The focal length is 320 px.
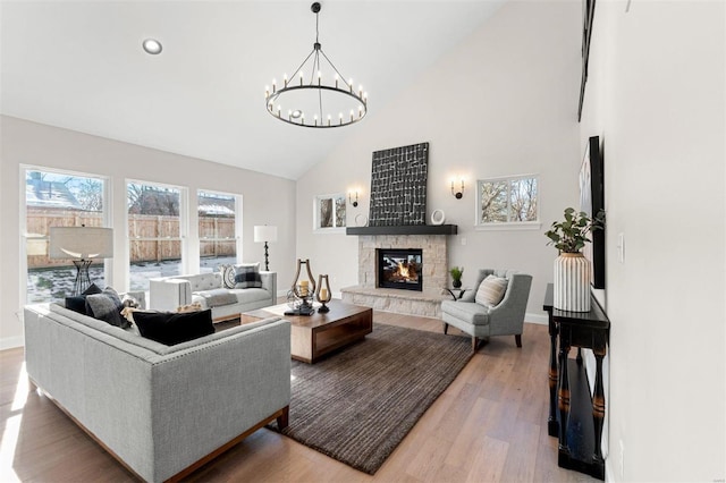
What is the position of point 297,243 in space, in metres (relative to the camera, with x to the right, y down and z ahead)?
(-1.55, 0.04, 7.69)

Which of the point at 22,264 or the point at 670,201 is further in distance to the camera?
the point at 22,264

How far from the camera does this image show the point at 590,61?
2.97m

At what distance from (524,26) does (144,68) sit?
5.16 m

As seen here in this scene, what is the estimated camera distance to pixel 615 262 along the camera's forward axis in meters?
1.64

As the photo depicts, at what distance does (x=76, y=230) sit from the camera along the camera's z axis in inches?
124

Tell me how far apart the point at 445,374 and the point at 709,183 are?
9.30 ft

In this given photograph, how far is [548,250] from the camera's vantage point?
186 inches

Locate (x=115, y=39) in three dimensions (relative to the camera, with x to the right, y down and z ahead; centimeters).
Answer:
(-268, -219, 351)

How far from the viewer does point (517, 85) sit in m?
4.89

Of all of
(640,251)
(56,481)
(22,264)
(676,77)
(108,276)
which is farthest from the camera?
(108,276)

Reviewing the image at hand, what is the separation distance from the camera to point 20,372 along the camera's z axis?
3.18 m

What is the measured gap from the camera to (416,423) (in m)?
2.30

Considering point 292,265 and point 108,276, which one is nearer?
point 108,276

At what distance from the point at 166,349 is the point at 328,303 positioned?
276 centimetres

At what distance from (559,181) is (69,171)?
680 centimetres

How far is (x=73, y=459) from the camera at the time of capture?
1.92 meters

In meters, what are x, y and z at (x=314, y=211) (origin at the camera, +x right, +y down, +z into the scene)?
(-1.10, -0.68, 7.38)

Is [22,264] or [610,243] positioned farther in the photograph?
[22,264]

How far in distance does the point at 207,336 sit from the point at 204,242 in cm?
468

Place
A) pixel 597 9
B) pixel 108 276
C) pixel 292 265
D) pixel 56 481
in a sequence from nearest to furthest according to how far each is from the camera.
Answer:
pixel 56 481
pixel 597 9
pixel 108 276
pixel 292 265

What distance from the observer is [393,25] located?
448 cm

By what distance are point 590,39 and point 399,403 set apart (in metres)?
3.54
